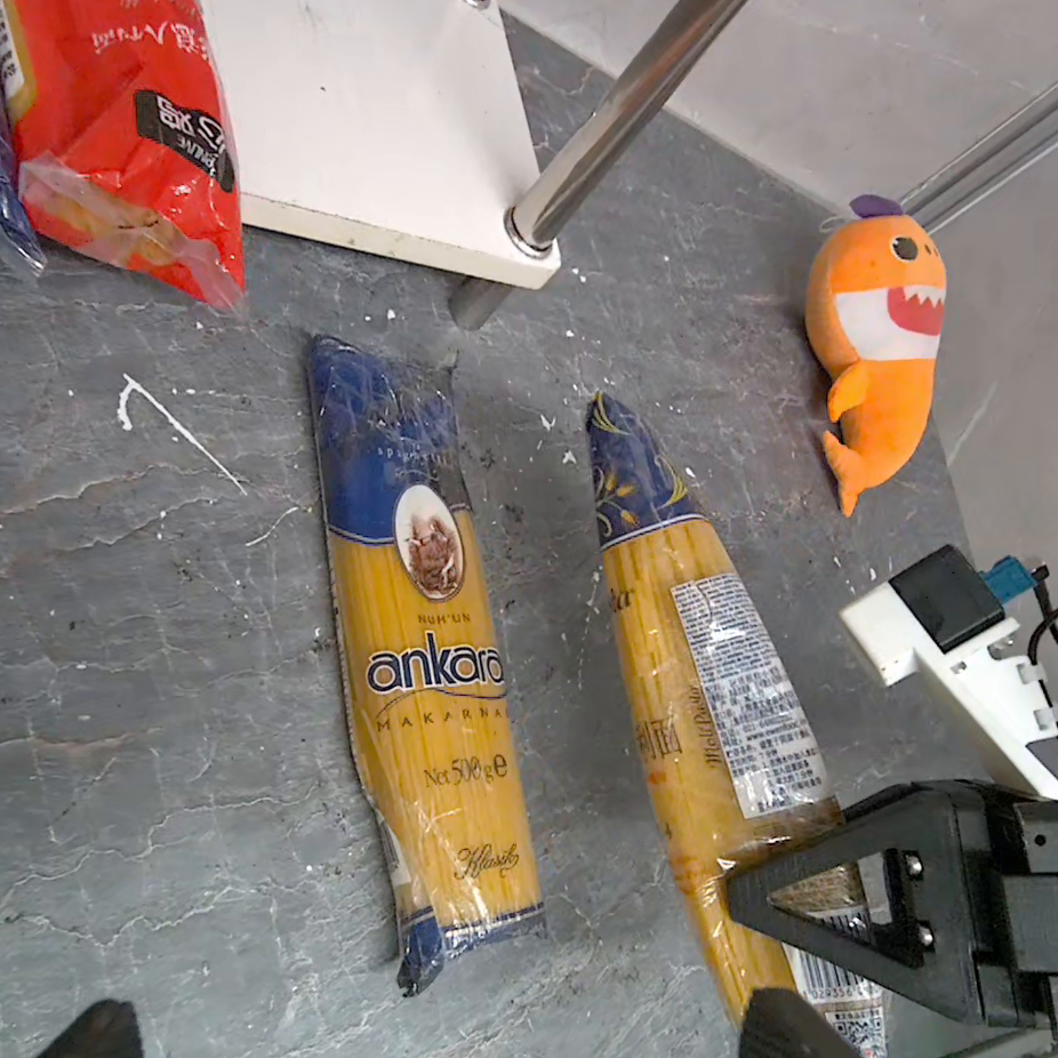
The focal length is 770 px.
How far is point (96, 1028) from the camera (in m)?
0.09
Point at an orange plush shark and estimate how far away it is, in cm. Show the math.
Position in the image: (878, 267)
Opposite edges: (859, 496), (884, 199)
Apparent span = √((884 - 859)² + (496 - 199)²) = 298 px
Physical span ≈ 22.5 cm
Distance = focal length × physical span / apparent span = 770 × 22.5 / 298 = 58.1 cm
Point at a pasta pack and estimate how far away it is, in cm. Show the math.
Position in the image: (421, 649)
Opposite edges: (369, 356), (468, 947)
Apparent span = √((468 - 369)² + (947 - 356)²) = 599 px
Physical span ≈ 25.9 cm
Distance = focal length × physical span / apparent span = 770 × 25.9 / 599 = 33.3 cm
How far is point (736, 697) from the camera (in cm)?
29.8
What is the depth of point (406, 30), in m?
0.40
